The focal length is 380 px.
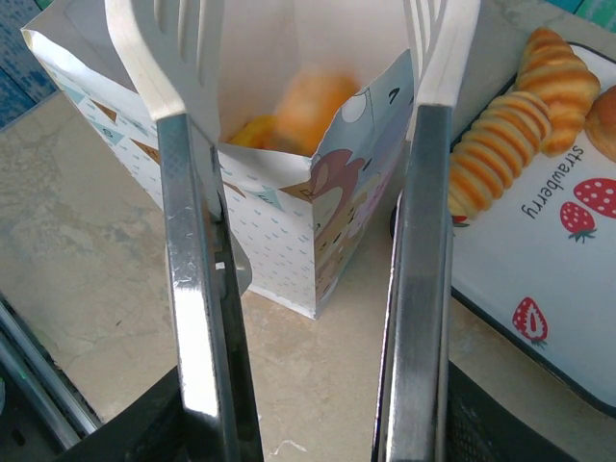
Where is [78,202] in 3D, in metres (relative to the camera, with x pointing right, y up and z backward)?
(-0.247, 0.028, -0.403)

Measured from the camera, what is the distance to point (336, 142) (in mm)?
112

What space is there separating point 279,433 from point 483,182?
0.285 metres

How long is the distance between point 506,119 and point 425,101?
1.133 ft

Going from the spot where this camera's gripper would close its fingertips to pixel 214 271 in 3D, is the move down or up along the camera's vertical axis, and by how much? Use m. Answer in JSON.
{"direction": "up", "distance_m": 0.024}

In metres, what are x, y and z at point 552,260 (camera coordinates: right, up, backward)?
(0.234, -0.030, -0.357)

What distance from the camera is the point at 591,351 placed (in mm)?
324

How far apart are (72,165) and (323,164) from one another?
16.30 inches

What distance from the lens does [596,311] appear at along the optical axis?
1.105ft

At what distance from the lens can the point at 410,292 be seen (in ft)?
0.216

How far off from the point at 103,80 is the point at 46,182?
0.367 meters

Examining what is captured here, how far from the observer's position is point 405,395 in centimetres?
6.3

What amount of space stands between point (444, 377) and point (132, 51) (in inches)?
3.39

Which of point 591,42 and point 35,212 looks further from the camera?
point 591,42

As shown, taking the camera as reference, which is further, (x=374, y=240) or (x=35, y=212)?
(x=35, y=212)

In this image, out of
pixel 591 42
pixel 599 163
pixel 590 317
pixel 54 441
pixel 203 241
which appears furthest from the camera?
pixel 591 42

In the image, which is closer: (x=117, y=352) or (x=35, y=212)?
(x=117, y=352)

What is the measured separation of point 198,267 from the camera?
70 mm

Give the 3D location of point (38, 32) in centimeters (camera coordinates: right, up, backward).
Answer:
(-8.9, 6.5, -12.3)

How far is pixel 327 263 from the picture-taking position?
0.214 m

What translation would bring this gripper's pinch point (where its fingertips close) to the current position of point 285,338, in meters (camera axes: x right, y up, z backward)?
(-0.022, -0.066, -0.245)

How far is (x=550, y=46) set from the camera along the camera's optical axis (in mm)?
397

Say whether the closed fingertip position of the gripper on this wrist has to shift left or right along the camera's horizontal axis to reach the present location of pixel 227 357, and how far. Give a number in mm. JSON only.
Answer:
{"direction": "left", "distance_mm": 17}

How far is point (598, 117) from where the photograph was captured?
38.9cm

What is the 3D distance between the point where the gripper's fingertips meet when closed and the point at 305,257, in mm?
87

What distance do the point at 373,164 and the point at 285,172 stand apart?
5.8 centimetres

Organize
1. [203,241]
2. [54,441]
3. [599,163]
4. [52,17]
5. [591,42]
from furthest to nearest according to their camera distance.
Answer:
[591,42] → [599,163] → [54,441] → [52,17] → [203,241]
